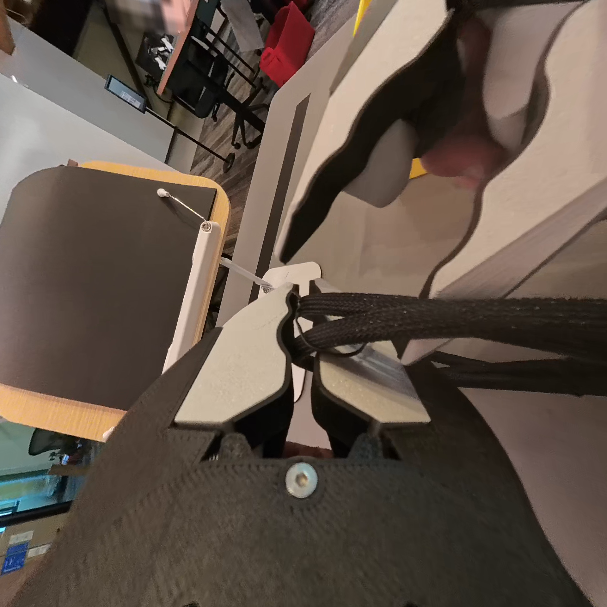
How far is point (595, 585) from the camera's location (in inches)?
6.15

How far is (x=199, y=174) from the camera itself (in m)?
3.970

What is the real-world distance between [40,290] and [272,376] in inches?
16.10

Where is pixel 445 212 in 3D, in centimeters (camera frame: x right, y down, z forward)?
(15.5, -9.9, 27.9)

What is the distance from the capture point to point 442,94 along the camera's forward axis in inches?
3.83

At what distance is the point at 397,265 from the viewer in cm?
30.8

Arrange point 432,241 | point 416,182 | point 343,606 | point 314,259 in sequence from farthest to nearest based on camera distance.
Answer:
point 314,259 → point 416,182 → point 432,241 → point 343,606

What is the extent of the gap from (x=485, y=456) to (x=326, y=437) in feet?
0.988

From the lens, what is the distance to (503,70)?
82mm

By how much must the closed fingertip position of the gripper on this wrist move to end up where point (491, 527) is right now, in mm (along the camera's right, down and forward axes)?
(32, 48, -99)

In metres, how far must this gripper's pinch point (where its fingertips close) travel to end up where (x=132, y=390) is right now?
0.268

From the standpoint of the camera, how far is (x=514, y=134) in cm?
8.6

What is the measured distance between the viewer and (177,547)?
41mm

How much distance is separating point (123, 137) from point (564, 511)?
690.3 centimetres

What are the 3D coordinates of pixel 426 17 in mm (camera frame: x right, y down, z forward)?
(38, -89, 79)

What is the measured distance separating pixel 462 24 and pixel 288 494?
0.482 feet

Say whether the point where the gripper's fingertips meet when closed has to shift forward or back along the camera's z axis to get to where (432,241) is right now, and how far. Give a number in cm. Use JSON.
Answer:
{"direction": "forward", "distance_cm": 13.9}

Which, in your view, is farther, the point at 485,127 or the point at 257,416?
the point at 485,127

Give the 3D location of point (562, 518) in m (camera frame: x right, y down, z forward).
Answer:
(0.174, 0.144, 0.171)

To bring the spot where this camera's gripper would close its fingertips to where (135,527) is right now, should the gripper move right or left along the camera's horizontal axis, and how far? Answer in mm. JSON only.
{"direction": "left", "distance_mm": 29}

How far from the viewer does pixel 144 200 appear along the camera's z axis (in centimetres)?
33.2

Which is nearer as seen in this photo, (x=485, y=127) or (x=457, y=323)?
(x=457, y=323)

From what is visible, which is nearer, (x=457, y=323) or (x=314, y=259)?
(x=457, y=323)

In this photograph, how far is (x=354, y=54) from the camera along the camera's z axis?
9.4 cm

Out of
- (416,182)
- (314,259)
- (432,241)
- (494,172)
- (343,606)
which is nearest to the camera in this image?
(343,606)

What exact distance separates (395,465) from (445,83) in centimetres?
12.5

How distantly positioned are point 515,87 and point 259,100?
3473mm
